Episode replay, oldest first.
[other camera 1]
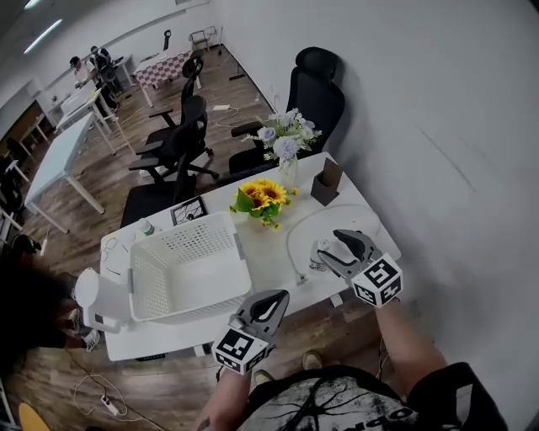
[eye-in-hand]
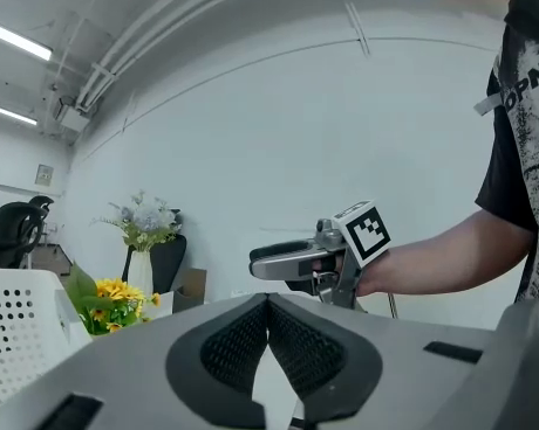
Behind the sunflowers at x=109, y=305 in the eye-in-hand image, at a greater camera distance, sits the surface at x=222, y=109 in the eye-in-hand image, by 31.5 in.
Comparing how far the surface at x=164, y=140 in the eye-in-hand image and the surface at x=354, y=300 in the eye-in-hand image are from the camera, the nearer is the surface at x=354, y=300 in the eye-in-hand image.
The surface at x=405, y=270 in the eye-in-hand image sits 8.0 in from the camera.
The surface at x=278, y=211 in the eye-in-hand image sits 32.9 in from the camera.
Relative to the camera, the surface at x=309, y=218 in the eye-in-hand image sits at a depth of 30.7 in.
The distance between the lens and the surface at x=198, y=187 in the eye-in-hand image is 41.1 in.
